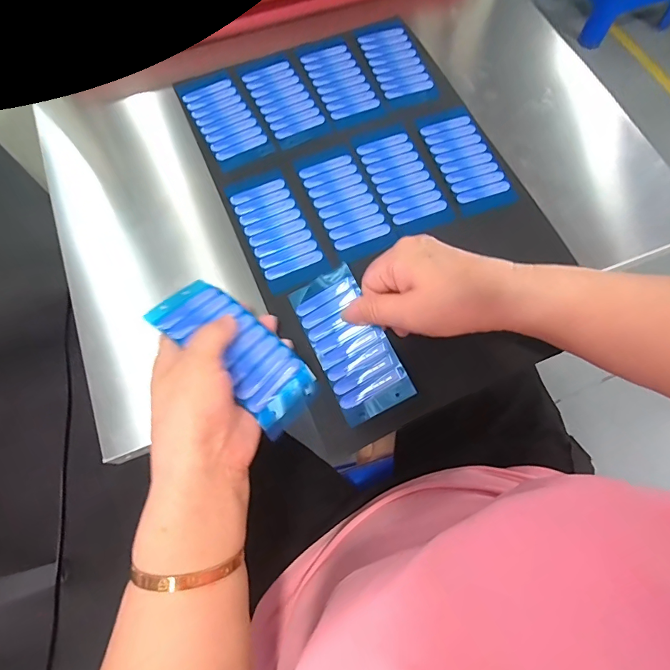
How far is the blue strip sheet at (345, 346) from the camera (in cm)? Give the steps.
Edges: (314, 279), (384, 412)
Actual span ≈ 11.6 cm
Span in pixels = √((384 − 314)² + (412 − 279)²) = 150 px
Focal length ≈ 410 px
Distance = focal length × actual span / span in pixels = 410 × 11.6 / 150 = 31.7 cm
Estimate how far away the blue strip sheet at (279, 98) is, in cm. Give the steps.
Edges: (263, 65), (306, 139)
Actual span ≈ 8.6 cm
Span in pixels = √((306 − 263)² + (139 − 65)²) = 86 px
Distance = focal length × actual span / span in pixels = 410 × 8.6 / 86 = 41.0 cm
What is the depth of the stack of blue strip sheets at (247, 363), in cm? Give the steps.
Edges: (174, 293), (301, 412)
Actual span ≈ 12.2 cm
Span in pixels = √((301 − 174)² + (412 − 293)²) = 174 px
Distance = focal length × actual span / span in pixels = 410 × 12.2 / 174 = 28.7 cm
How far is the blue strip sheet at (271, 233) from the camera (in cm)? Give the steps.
Edges: (250, 179), (303, 283)
Actual span ≈ 10.3 cm
Span in pixels = √((303 − 250)² + (283 − 179)²) = 117 px
Distance = focal length × actual span / span in pixels = 410 × 10.3 / 117 = 36.1 cm
